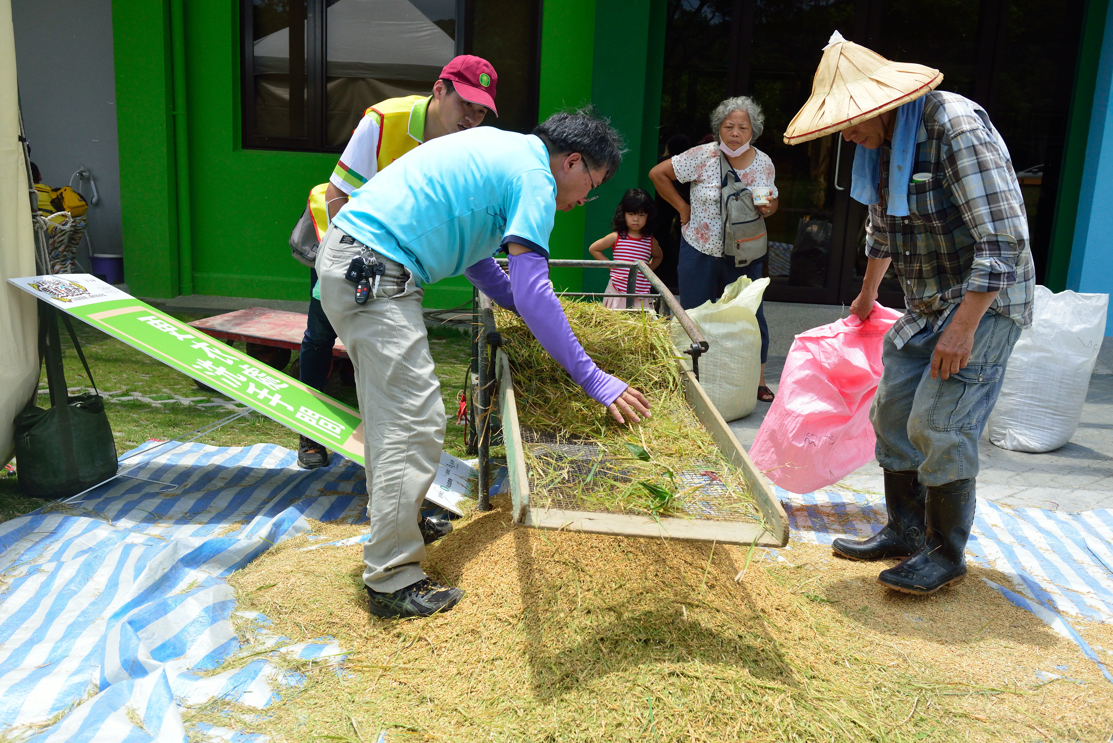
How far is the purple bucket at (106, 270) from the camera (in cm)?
798.8
